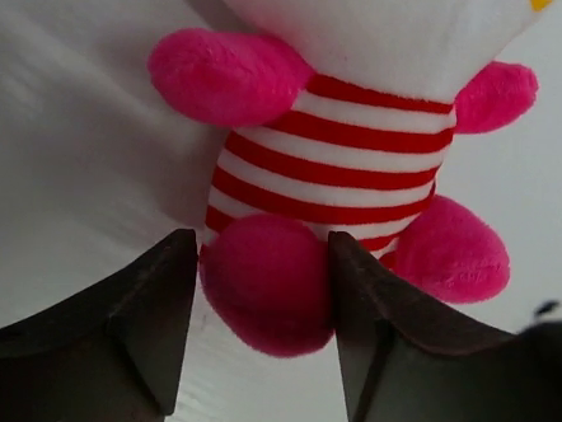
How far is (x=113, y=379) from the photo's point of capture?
7.9 cm

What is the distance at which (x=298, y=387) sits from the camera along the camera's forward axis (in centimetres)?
22.5

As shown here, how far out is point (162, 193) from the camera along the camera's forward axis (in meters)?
0.166

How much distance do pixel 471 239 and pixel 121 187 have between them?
11.2 cm

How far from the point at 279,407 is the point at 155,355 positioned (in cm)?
13.2

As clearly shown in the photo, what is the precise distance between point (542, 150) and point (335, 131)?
197mm

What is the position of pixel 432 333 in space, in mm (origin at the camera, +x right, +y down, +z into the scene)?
(22, 18, 73)

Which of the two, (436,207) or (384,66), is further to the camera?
(436,207)

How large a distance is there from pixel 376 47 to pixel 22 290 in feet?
0.409

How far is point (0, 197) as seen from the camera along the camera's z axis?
0.141 m

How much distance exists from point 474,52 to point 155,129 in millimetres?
98

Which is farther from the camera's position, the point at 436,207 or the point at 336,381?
the point at 336,381

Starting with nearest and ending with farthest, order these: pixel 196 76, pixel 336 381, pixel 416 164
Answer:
pixel 196 76 < pixel 416 164 < pixel 336 381

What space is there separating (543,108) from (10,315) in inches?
10.55

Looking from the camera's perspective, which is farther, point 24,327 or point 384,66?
point 384,66

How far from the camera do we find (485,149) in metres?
0.250

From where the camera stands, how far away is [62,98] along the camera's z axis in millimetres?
142

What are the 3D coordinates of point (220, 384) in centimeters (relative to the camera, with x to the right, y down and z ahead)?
(-2.4, 6.9, 20.1)

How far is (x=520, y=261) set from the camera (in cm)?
29.6

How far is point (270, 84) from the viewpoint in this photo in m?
0.123

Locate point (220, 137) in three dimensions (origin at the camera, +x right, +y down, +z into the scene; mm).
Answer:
(-21, -25, 172)

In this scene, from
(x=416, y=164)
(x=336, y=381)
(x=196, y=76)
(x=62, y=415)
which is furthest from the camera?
(x=336, y=381)

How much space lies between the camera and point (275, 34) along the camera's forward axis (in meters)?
0.129
